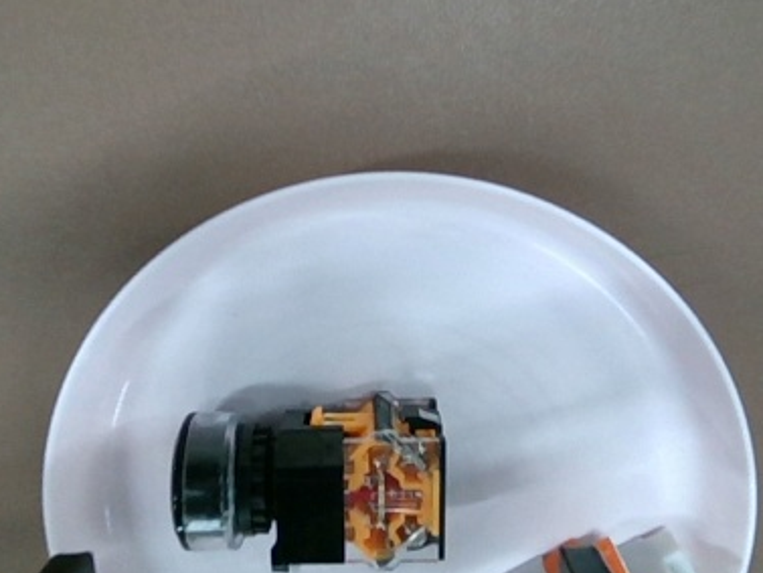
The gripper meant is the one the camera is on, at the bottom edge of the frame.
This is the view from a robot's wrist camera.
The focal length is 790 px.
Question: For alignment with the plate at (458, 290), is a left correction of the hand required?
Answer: no

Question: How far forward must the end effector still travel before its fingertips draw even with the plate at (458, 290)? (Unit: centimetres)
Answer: roughly 5.3 centimetres

